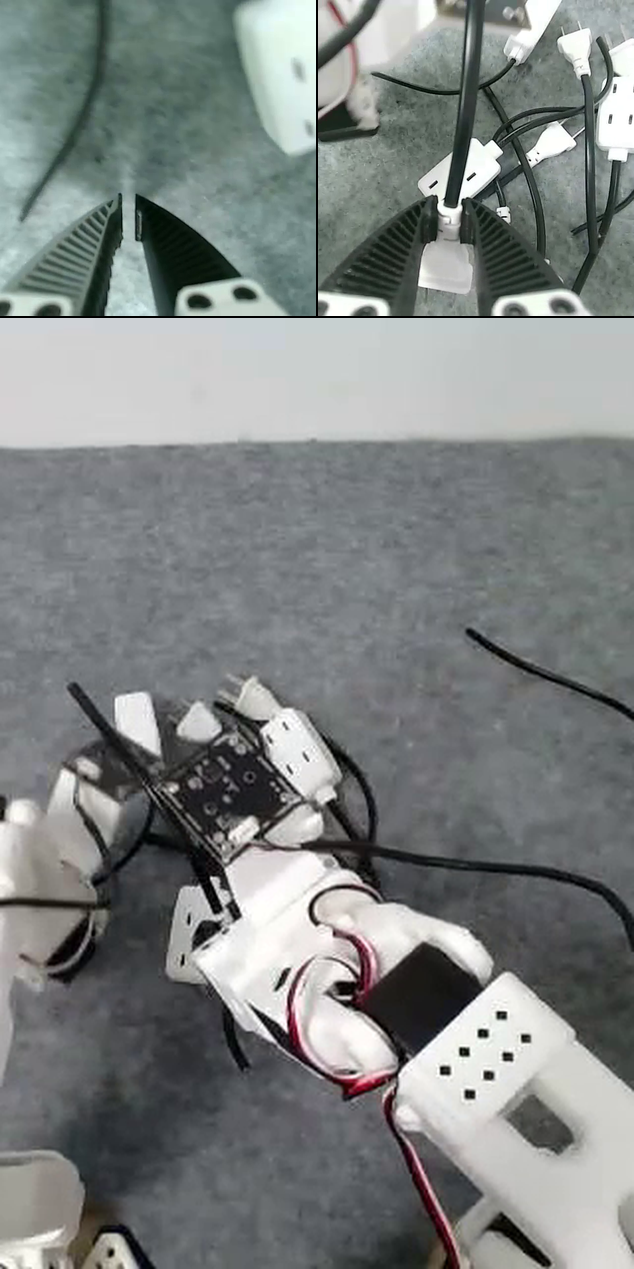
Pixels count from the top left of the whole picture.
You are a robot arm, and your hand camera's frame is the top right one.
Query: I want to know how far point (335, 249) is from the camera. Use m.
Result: ~0.201 m
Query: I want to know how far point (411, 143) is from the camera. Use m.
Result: ~0.216 m
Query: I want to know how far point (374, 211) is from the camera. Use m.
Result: ~0.206 m
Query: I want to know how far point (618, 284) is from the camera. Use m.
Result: ~0.200 m
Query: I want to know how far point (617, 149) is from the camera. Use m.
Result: ~0.206 m
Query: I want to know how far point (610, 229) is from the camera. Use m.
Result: ~0.207 m
